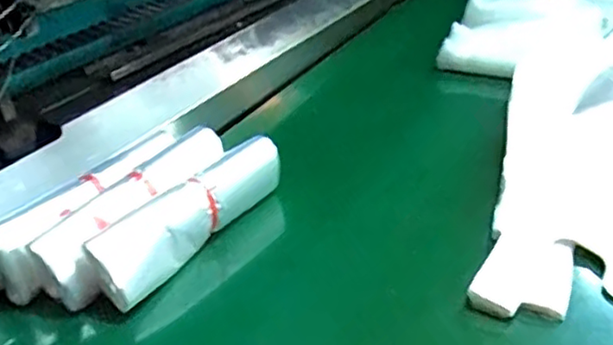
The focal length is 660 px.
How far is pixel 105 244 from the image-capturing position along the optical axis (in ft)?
1.697

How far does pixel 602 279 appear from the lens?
1.694ft

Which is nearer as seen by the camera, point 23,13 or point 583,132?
point 23,13

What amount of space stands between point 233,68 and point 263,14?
0.414 feet

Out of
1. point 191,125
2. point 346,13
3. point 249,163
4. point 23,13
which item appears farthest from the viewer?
point 346,13

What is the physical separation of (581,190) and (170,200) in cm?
36.3

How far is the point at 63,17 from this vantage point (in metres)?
0.558

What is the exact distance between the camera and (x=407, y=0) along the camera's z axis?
1.069 metres

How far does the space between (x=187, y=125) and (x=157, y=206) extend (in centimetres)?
15.9

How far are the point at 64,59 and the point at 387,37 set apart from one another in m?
0.625

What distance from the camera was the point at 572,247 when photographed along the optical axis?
54.2cm

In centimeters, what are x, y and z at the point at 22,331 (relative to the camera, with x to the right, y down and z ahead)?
(-23.5, 13.2, 54.6)

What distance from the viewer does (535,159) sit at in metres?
0.621

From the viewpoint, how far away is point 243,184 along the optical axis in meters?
0.604

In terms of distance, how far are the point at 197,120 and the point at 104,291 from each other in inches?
9.62

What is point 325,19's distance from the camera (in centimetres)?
88.6

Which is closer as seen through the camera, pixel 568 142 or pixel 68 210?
pixel 68 210

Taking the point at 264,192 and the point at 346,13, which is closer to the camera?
the point at 264,192

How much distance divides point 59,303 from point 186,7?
1.130ft

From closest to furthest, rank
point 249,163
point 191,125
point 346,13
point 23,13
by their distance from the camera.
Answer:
point 23,13, point 249,163, point 191,125, point 346,13

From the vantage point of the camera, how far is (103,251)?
0.515m

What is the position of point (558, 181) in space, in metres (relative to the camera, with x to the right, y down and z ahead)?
(0.229, 0.008, 0.600)

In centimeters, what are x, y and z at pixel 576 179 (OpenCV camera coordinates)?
(24.6, 0.7, 60.0)
